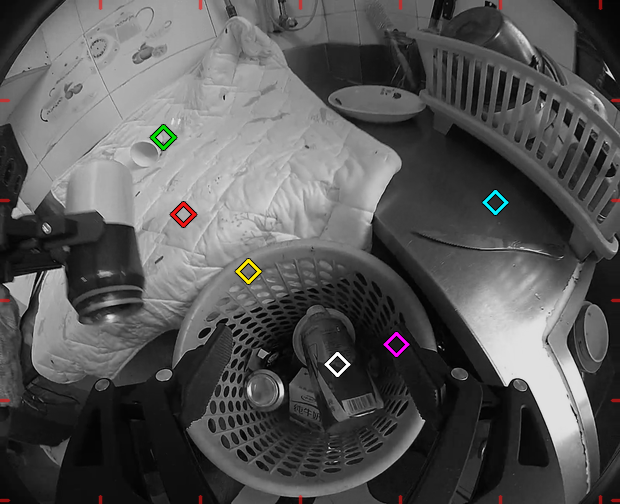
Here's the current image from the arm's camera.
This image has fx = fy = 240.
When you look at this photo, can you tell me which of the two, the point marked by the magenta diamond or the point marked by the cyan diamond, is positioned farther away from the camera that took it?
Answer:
point marked by the cyan diamond
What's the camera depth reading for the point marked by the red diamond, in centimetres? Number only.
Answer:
28.2
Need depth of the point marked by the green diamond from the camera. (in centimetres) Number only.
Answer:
46.2
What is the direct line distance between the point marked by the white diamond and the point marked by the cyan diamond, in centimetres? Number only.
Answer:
27.9
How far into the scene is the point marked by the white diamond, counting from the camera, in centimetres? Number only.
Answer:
25.4
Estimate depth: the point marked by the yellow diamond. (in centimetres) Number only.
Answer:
27.9
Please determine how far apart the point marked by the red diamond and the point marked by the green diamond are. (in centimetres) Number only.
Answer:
37.5
